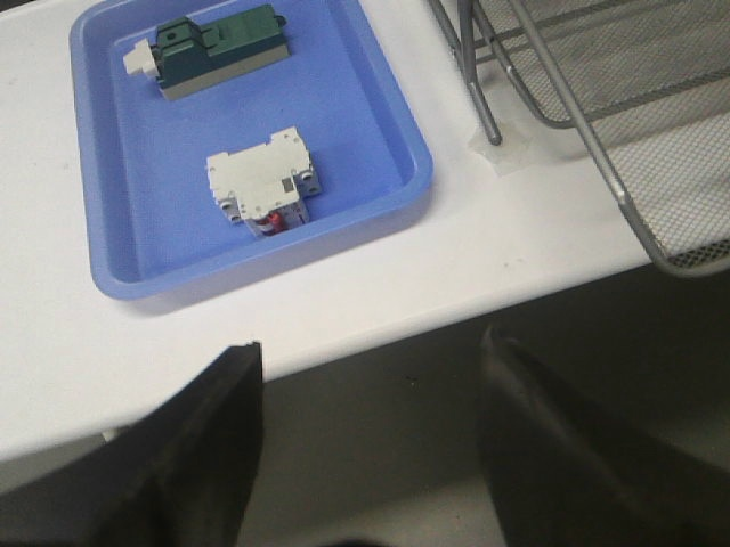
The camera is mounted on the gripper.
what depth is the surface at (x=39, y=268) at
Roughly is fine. 45 cm.
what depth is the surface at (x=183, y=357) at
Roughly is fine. 40 cm.
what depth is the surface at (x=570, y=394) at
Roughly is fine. 9 cm.
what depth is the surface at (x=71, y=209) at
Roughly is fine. 47 cm.
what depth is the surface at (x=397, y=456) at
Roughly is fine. 109 cm.
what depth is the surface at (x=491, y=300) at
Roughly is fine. 39 cm.
